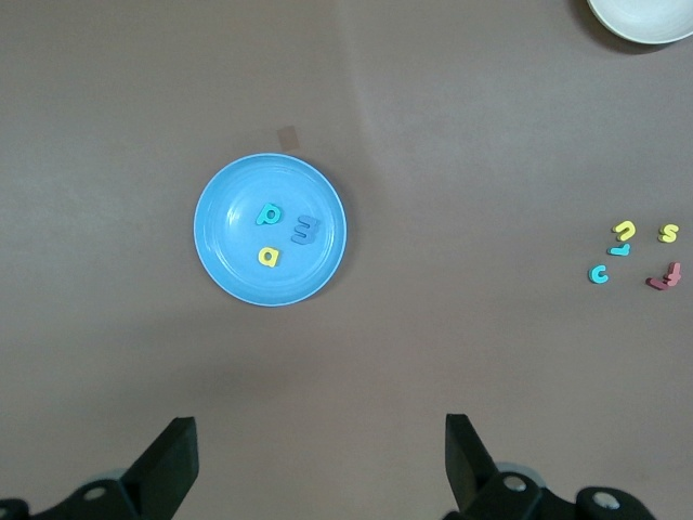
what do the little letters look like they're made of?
plastic or foam
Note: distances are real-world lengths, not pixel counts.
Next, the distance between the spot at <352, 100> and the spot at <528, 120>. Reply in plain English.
Approximately 9.3 inches.
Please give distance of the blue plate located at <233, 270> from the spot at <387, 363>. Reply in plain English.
About 9.8 inches apart.
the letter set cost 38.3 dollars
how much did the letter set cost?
the letter set cost 38.3 dollars.
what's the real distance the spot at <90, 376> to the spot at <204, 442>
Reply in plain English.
Somewhere around 7.3 inches.
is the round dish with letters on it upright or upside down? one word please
upright
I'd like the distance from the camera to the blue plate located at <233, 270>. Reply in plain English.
Roughly 22.3 inches from the viewpoint.
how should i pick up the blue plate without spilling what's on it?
grip it by the rim and keep it level so the letters don't slide off.
